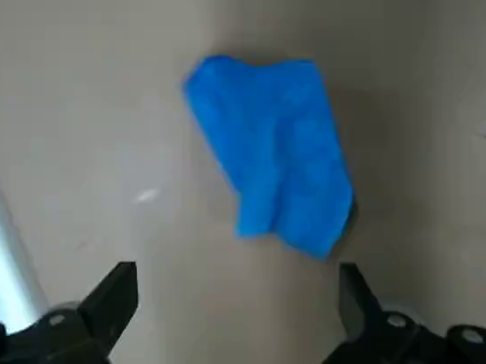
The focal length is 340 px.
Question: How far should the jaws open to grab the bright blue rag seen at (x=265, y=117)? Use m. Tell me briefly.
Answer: It measures about 0.097m.

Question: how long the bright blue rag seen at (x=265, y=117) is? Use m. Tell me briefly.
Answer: close to 0.170m

